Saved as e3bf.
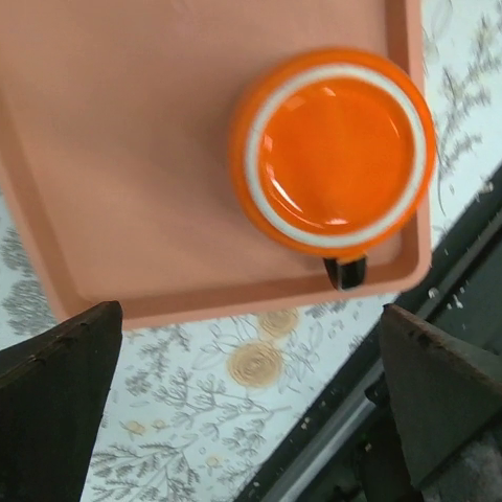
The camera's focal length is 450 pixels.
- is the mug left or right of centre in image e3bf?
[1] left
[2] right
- 2
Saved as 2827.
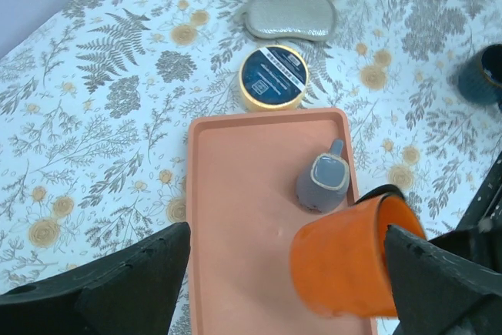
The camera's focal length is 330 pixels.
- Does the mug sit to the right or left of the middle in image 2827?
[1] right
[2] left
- 1
